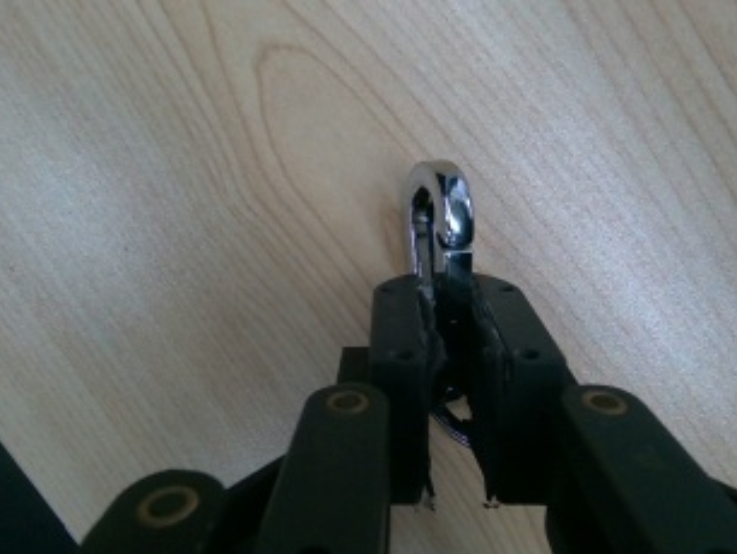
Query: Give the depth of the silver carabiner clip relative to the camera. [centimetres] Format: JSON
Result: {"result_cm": 8.1}
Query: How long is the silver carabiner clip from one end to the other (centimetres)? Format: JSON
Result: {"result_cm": 2.1}
